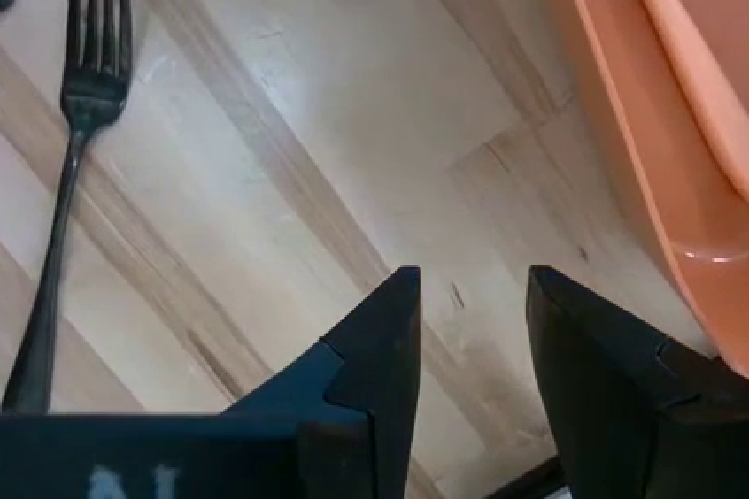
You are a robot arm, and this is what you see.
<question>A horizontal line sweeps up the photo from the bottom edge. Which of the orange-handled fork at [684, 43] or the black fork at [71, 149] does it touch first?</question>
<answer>the black fork</answer>
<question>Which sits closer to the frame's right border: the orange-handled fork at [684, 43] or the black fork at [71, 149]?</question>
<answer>the orange-handled fork</answer>
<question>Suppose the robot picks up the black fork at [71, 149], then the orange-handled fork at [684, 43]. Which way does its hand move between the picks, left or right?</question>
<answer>right</answer>
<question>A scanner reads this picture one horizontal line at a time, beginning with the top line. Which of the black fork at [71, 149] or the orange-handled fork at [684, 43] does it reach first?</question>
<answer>the orange-handled fork</answer>
